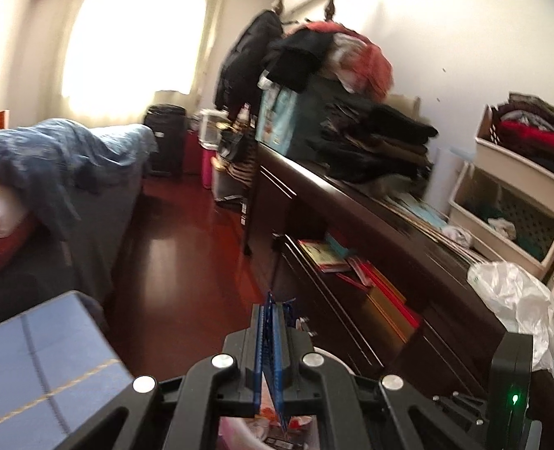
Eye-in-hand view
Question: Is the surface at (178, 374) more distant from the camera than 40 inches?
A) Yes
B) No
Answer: B

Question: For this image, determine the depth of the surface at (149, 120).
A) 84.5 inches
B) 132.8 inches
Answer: A

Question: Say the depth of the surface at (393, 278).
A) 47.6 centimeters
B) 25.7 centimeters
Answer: A

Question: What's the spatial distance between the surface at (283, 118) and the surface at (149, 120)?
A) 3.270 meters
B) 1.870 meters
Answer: B

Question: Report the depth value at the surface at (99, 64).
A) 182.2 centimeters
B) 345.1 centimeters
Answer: A

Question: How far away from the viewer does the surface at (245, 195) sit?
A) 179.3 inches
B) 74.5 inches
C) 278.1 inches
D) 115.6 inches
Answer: B

